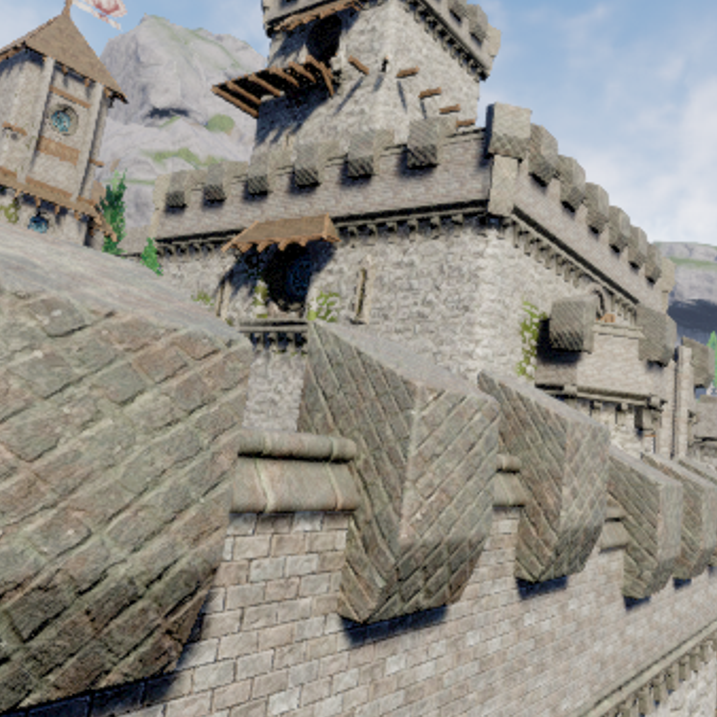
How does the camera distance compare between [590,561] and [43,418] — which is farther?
[590,561]

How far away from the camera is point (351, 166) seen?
27.3 metres

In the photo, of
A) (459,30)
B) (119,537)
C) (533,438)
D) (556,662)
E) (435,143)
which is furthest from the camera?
(459,30)

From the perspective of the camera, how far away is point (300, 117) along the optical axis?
39.3 m

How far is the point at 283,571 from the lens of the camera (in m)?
4.81

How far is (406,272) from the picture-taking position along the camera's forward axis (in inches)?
1011

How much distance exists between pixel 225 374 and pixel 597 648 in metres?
8.34

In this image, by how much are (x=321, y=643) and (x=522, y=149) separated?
839 inches

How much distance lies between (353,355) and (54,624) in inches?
118

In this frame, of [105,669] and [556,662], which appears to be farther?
[556,662]

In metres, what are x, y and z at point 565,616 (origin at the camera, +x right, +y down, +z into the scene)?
(2.67, 3.26, 8.69)

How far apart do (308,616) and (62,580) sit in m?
2.32

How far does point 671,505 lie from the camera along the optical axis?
10.8 m

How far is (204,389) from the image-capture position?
3.59m

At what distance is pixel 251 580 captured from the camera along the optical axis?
459cm

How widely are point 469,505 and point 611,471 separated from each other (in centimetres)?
614

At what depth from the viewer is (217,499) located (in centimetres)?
368

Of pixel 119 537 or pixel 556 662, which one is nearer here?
pixel 119 537

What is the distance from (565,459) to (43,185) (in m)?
44.9

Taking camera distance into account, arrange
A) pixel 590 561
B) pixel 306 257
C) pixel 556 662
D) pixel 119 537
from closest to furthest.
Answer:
pixel 119 537 → pixel 556 662 → pixel 590 561 → pixel 306 257

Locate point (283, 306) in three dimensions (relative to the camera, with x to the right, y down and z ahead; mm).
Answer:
(-3228, -2394, 30319)

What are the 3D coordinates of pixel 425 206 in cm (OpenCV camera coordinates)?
(257, -575, 2505)

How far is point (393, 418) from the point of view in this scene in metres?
5.21
